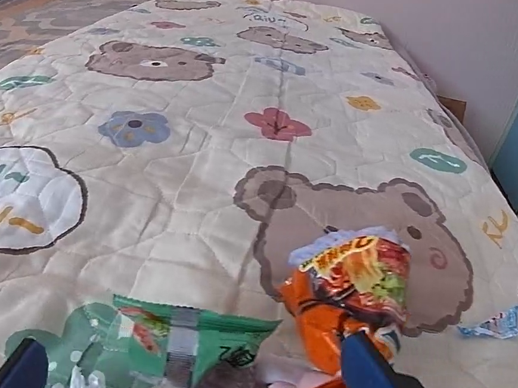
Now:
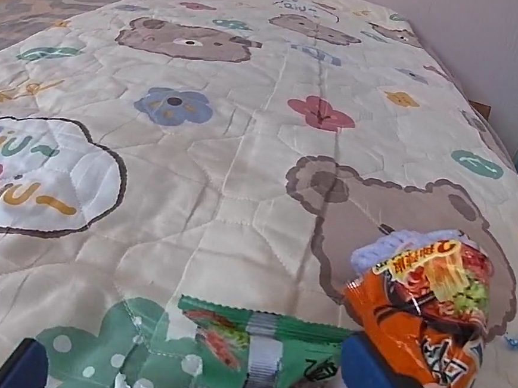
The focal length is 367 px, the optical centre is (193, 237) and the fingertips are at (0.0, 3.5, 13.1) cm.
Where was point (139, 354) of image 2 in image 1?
[95, 351]
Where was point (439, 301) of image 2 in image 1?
[360, 293]
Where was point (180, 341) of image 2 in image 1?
[129, 338]
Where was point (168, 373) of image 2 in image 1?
[118, 366]
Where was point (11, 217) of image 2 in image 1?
out of view
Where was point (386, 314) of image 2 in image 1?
[308, 307]
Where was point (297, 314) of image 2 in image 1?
[235, 311]
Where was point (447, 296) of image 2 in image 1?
[367, 288]
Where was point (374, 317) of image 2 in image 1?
[298, 310]
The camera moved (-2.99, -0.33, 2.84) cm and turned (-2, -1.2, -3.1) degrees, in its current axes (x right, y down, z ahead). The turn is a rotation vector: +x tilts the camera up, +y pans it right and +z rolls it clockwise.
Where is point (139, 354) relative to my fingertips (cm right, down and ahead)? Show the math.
In image 1: (95, 351)
Lens distortion: too large to triangulate
Depth by eye ≈ 18.0 cm
Right of the camera ≈ -2.7 cm
Down from the camera ≈ 6.0 cm
From the fingertips = (right, down, depth) − fingertips = (-2.7, 6.0, 18.0) − (0.0, 3.5, 13.1) = (-2.7, 2.5, 4.9) cm
Between the fingers? no
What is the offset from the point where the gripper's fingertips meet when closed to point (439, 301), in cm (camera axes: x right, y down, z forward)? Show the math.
In image 1: (360, 293)
Lens distortion: too large to triangulate
Depth by eye ≈ 14.0 cm
Right of the camera ≈ 11.4 cm
Down from the camera ≈ 3.0 cm
From the fingertips = (right, down, depth) − fingertips = (11.4, 3.0, 14.0) − (0.0, 3.5, 13.1) = (11.4, -0.5, 0.9) cm
Between the fingers? no
